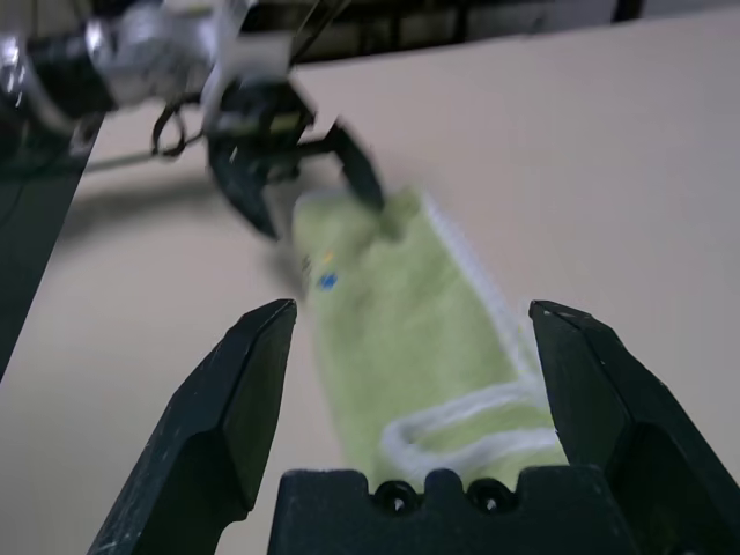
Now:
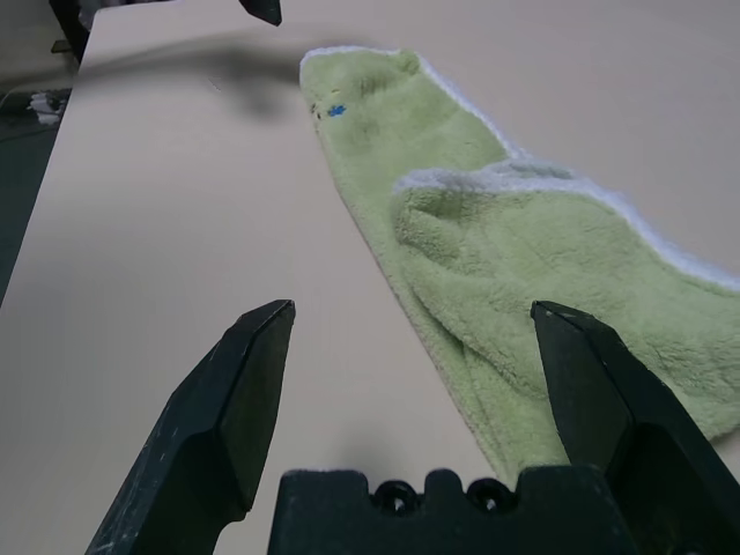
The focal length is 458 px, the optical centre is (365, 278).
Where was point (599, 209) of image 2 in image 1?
hidden
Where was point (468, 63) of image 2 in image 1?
[474, 200]
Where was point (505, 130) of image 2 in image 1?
[508, 302]
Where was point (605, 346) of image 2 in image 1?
on the gripper
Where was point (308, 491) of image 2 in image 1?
on the gripper
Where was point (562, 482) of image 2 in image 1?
on the gripper
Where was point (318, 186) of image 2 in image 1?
[302, 378]
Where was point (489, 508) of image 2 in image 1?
on the gripper
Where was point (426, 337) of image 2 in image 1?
out of view
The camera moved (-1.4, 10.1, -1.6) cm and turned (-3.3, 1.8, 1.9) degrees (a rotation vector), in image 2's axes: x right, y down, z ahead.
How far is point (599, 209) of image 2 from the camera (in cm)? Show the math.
Same point in image 1: hidden, so can't triangulate
Depth ≈ 21.5 cm
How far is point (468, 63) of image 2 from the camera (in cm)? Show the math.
Same point in image 1: (474, 200)
Lens distortion: small
With the camera's turn undone = (474, 200) rotated by (3.3, -1.8, -1.9) degrees = (457, 170)
Parallax in y = 170 - 63 = 107 px
Pixels from centre = 170 - 278 = -108 px
Depth = (focal length * move down - pixels from centre * move ahead) / parallax = (458 * 10.1 - (-108) * (-1.6)) / 107 = (4625.8 - 172.8) / 107 = 4453 / 107 = 41.6 cm
